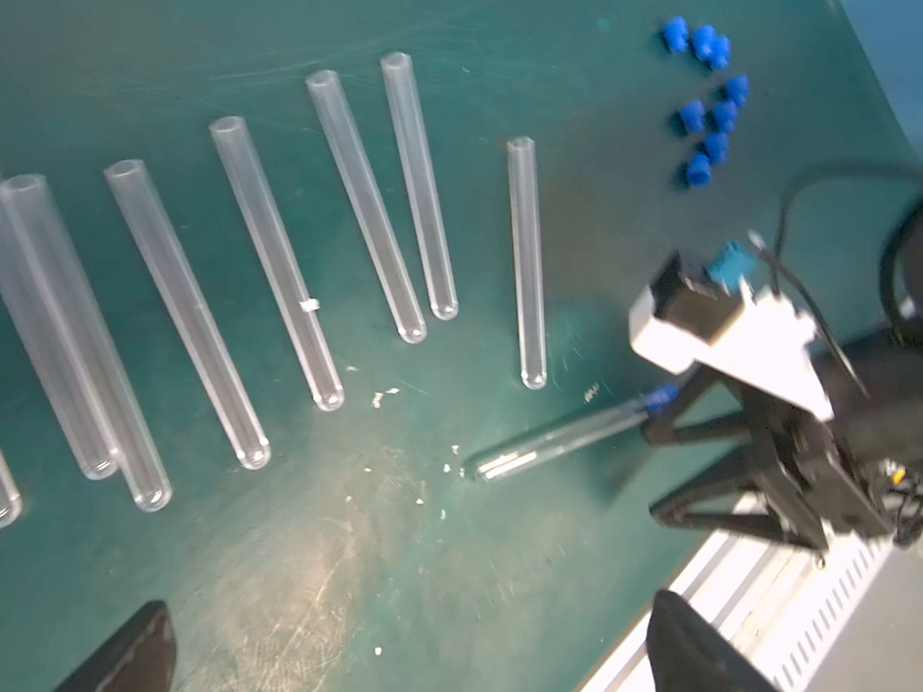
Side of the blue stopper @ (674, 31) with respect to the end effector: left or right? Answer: Right.
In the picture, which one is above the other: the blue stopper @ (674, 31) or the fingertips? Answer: The blue stopper @ (674, 31).
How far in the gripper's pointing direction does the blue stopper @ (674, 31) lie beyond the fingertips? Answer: About 38.9 cm.
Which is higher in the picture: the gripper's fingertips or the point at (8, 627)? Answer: The gripper's fingertips.
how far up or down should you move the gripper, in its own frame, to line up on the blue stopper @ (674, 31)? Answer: Up: 7.0 cm.
